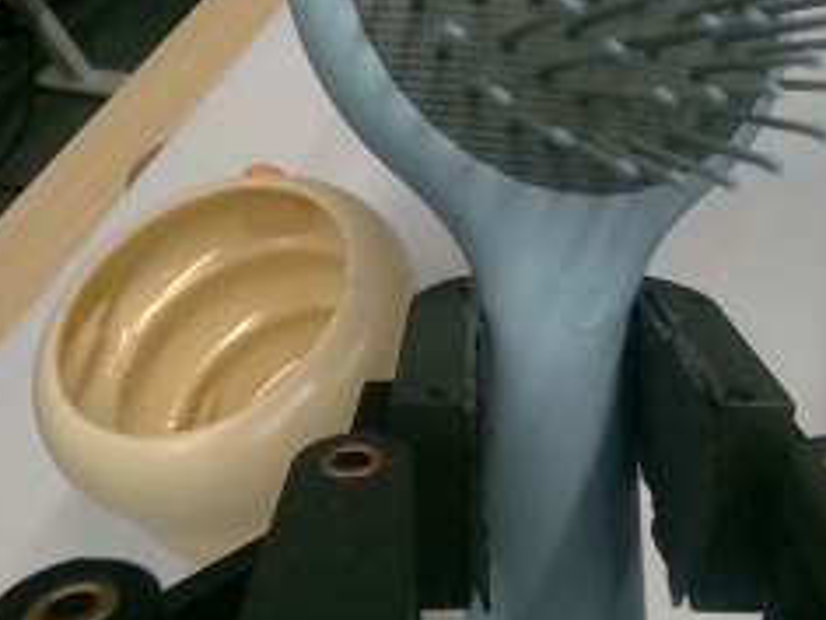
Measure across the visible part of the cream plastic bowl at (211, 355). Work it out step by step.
True span ~ 9.6 cm
Edge pixels: (95, 497), (341, 191)
Span in the image = sqrt((341 - 95)**2 + (497 - 191)**2) = 393 px
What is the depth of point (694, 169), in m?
0.085
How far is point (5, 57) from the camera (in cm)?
186.6
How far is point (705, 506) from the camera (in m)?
0.075
